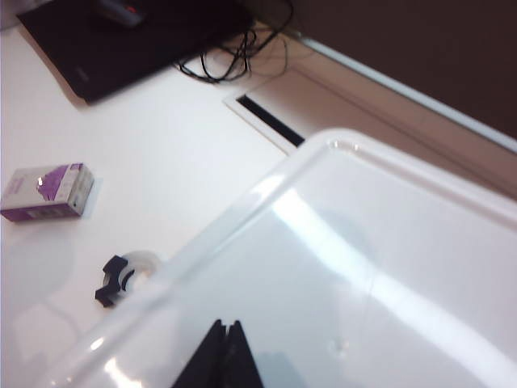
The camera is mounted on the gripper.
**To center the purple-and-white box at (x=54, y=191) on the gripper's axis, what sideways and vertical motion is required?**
The gripper should go 198 mm to the left and 104 mm down.

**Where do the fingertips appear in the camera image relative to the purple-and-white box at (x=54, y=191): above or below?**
The fingertips appear below the purple-and-white box at (x=54, y=191) in the camera image.

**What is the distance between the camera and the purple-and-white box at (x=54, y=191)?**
357 mm, roughly.

